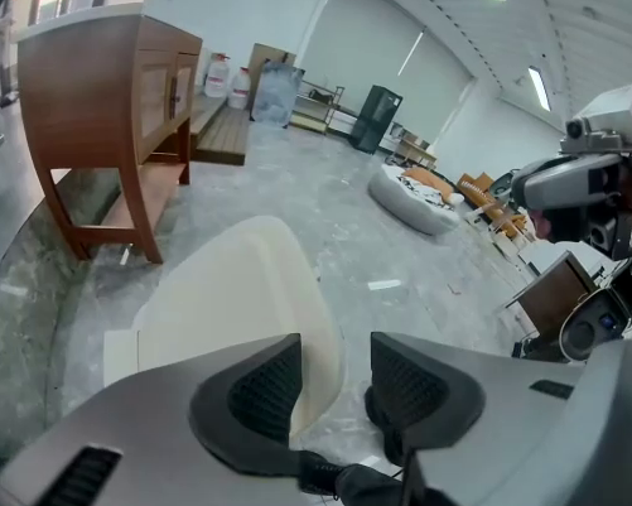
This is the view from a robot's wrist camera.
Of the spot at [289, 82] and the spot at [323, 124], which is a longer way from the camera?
the spot at [323, 124]

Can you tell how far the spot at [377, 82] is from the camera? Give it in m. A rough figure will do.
about 2.5 metres

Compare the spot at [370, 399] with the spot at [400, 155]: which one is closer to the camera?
the spot at [370, 399]

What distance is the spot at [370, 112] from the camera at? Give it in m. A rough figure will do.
about 2.4 metres

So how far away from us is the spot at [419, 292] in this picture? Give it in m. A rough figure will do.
about 1.0 metres

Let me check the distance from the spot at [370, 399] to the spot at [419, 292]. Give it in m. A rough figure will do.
about 0.7 metres

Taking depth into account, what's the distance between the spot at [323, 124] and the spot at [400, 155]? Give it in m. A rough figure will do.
about 1.8 metres

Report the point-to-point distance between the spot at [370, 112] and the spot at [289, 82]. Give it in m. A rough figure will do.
about 1.3 metres

